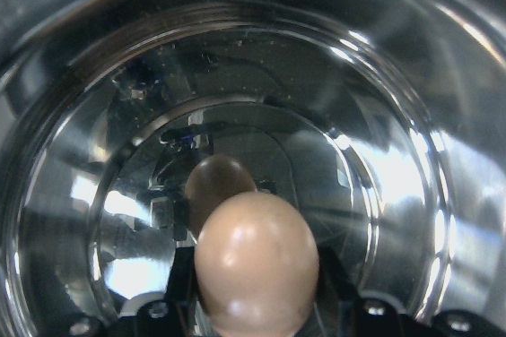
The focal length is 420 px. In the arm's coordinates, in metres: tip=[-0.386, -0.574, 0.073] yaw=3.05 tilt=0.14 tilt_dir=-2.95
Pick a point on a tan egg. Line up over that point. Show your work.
Tan egg: pixel (257, 261)
Spot straight below the gripper: (253, 272)
Offset right in the image ~ -0.006 m
Offset up in the image ~ 0.019 m
Image right, in the arm's axes = (cos(yaw), sin(yaw)) = (cos(3.05), sin(3.05)) = (-0.996, 0.091)
Image up, in the arm's axes = (-sin(yaw), cos(yaw)) = (-0.091, -0.996)
Move = offset right * image right + offset up * image up = -0.006 * (-0.996, 0.091) + 0.019 * (-0.091, -0.996) = (0.004, -0.019) m
Target = tip + move = (-0.386, -0.574) + (0.004, -0.019) = (-0.382, -0.593) m
Length of the move = sqrt(0.004**2 + (-0.019)**2) = 0.019 m
Lined up already (within 0.02 m)? 0.019 < 0.02, so yes
